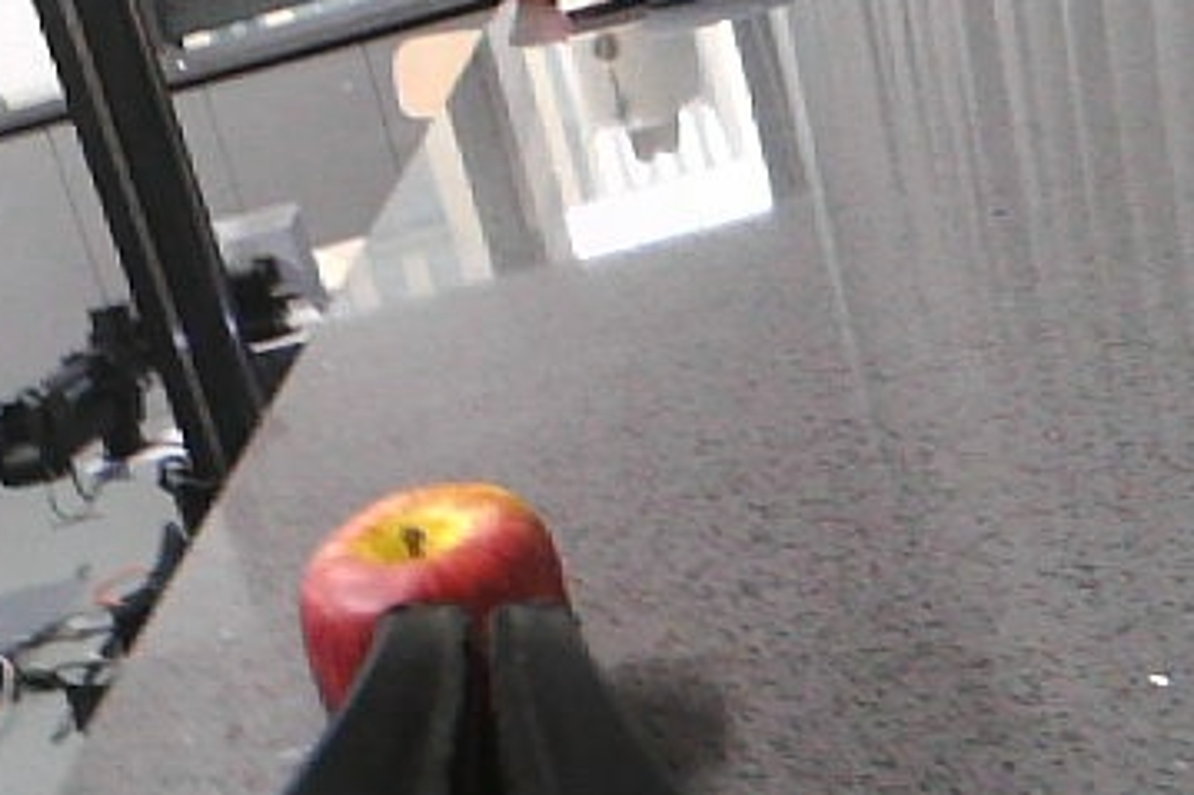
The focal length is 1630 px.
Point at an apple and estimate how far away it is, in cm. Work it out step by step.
Pixel: (470, 547)
Edge pixels: (303, 628), (539, 519)
Size in pixels = √((539 - 303)² + (628 - 519)²) = 260 px
Real size ≈ 6.2 cm
Distance from the camera = focal length × real size / size in pixels = 1630 × 6.2 / 260 = 38.9 cm
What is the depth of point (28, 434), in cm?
230.4
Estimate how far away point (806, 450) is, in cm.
55.9
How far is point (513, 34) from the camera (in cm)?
219.3
